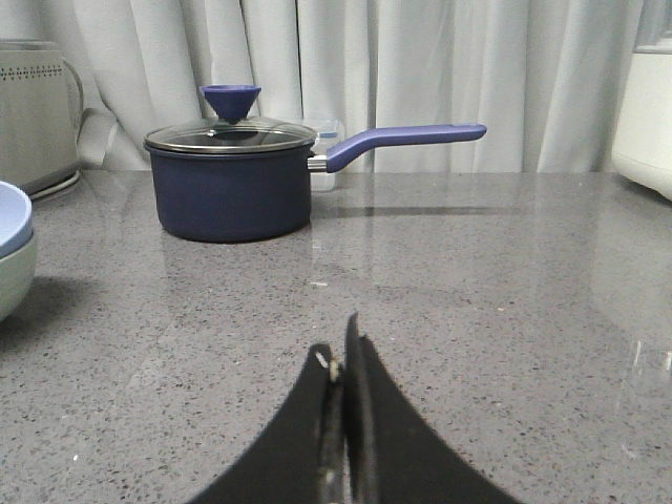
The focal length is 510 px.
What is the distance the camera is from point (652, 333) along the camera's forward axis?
31.3cm

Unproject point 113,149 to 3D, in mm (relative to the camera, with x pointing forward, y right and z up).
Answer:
(796, -347, 141)

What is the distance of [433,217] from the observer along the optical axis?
543 mm

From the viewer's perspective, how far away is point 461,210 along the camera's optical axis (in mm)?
566

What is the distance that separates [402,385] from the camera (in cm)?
27.0

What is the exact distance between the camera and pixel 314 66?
2.389ft

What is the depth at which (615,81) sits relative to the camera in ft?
2.265

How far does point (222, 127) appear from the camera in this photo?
502 millimetres

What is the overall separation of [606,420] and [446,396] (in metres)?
0.073

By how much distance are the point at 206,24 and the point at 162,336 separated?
531 millimetres

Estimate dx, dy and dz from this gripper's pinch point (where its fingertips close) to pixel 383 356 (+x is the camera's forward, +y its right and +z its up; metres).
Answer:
(0.180, 0.025, -0.035)

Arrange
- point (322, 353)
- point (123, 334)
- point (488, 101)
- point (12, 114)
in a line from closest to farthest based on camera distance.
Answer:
1. point (322, 353)
2. point (123, 334)
3. point (12, 114)
4. point (488, 101)

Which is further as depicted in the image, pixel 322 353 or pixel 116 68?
pixel 116 68

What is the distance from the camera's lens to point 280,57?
2.405 ft

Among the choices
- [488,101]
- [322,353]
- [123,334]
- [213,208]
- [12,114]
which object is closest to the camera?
[322,353]

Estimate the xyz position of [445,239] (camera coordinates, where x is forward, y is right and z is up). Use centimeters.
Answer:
(47.5, 9.8, 0.1)

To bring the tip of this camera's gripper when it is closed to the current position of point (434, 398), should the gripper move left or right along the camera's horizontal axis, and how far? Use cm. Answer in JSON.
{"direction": "right", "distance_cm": 4.7}

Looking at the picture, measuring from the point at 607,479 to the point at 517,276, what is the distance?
0.200 m

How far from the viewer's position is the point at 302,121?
75.6 centimetres

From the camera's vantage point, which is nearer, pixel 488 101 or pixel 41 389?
pixel 41 389

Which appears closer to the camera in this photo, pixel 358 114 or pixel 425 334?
pixel 425 334

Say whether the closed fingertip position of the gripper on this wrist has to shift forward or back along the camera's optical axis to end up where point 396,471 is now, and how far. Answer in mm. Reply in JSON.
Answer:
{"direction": "back", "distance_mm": 50}

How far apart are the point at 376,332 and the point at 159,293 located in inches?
6.69

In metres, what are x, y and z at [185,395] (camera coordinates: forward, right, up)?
(0.269, -0.080, -0.080)

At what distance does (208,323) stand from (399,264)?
16.4cm

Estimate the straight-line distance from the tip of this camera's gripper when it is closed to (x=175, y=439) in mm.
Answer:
155

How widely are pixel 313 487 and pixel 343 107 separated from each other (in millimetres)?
727
